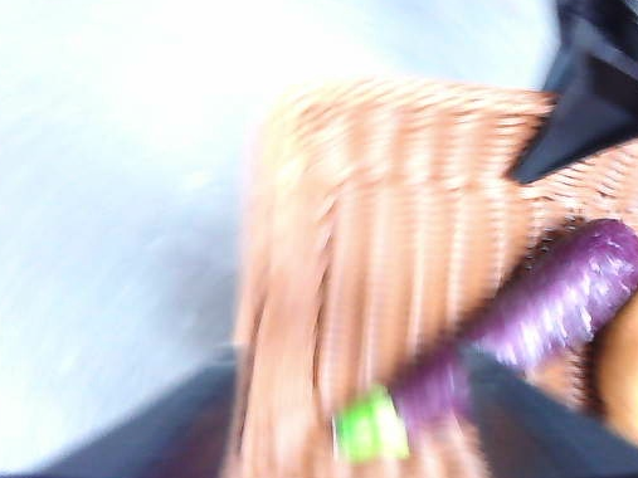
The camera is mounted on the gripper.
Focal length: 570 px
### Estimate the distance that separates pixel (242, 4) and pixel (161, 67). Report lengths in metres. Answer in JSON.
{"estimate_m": 0.088}

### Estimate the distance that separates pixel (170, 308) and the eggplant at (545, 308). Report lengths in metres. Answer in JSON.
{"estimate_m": 0.286}

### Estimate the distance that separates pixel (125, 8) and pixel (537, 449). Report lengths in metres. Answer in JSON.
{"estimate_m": 0.549}

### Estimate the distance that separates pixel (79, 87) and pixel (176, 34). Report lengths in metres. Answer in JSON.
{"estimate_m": 0.097}

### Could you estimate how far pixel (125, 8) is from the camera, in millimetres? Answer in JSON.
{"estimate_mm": 531}

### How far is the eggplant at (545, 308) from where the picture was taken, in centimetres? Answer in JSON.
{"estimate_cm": 26.1}

